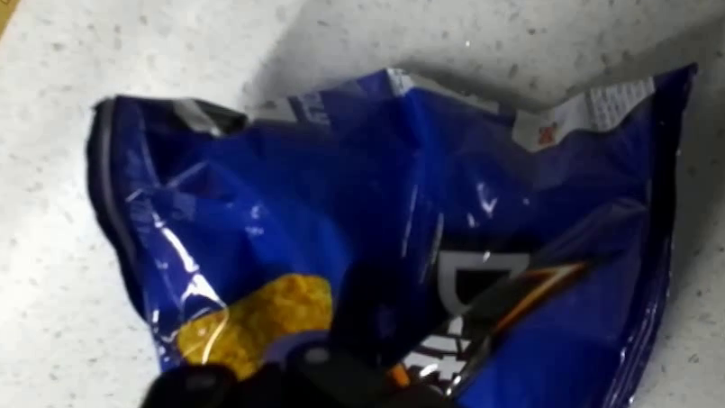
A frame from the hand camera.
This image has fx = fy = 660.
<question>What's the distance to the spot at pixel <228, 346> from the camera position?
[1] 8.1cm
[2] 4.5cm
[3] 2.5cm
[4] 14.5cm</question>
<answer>4</answer>
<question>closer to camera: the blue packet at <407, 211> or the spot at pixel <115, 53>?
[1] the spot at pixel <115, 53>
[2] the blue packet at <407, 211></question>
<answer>2</answer>
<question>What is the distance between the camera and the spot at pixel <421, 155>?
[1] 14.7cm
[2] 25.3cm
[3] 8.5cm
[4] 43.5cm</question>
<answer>1</answer>
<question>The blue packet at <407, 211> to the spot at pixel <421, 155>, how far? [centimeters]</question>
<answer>1.3cm</answer>
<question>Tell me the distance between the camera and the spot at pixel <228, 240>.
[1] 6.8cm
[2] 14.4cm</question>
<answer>2</answer>
